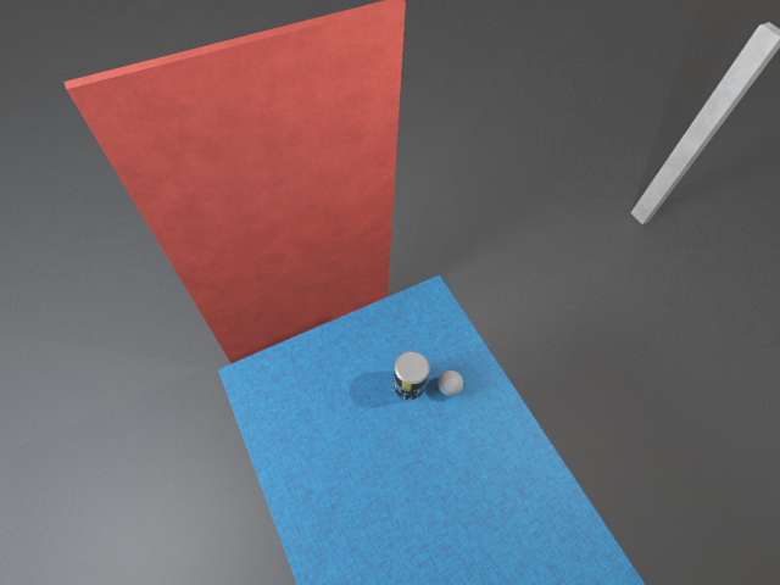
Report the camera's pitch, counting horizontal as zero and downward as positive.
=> 59 degrees.
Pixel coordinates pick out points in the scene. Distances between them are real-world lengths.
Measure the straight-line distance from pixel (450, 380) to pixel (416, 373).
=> 96 mm.
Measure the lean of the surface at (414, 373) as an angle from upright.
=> 89 degrees.
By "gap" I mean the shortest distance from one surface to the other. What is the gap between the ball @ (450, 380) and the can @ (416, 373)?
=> 26 mm.
